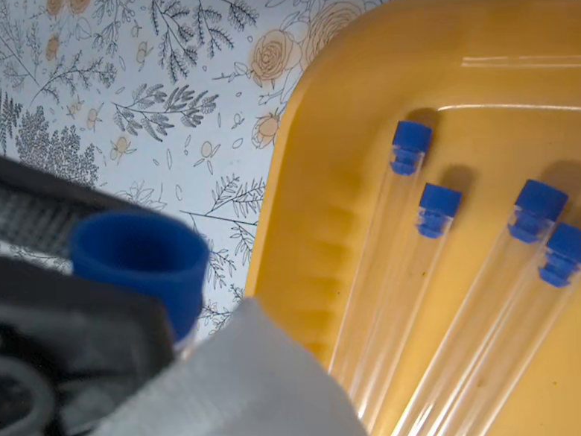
Out of pixel (275, 254) and pixel (250, 65), closest to the camera is pixel (275, 254).
Pixel (37, 144) has a depth from the camera of 447 millimeters.
From the camera, pixel (42, 136) is more distant than pixel (423, 229) by 216 millimeters.
The camera's distance to pixel (461, 100) comes out to 230 millimeters.
Pixel (446, 391) has a depth from the camera of 220 millimeters.
